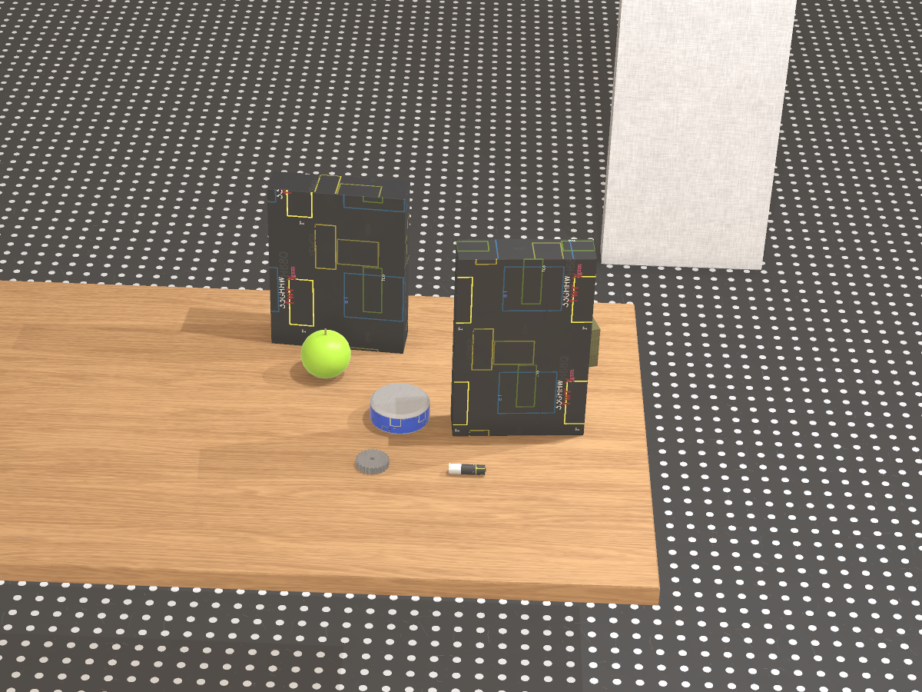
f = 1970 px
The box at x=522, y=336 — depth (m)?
approx. 2.69 m
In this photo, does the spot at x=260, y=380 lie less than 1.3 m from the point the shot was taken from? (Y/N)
N
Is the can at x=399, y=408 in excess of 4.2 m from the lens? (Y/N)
N
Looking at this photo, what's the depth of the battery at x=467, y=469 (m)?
approx. 2.69 m
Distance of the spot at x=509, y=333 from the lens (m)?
approx. 2.68 m
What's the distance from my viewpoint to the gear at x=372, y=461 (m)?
approx. 2.70 m
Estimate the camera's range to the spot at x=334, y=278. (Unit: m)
approx. 2.88 m
